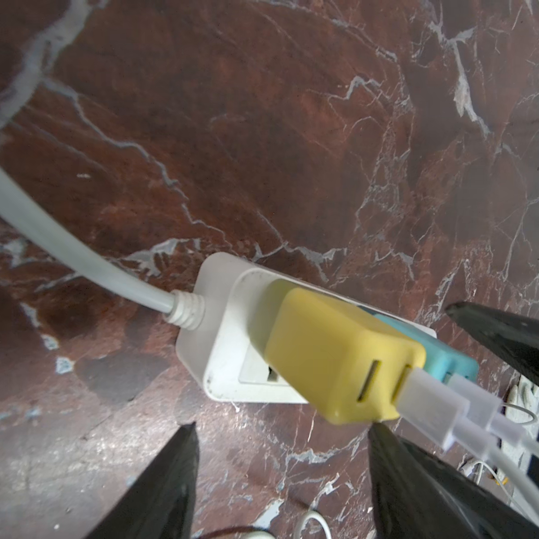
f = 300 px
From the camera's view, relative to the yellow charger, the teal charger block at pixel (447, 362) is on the right.
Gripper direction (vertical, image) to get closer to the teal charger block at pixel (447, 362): up.
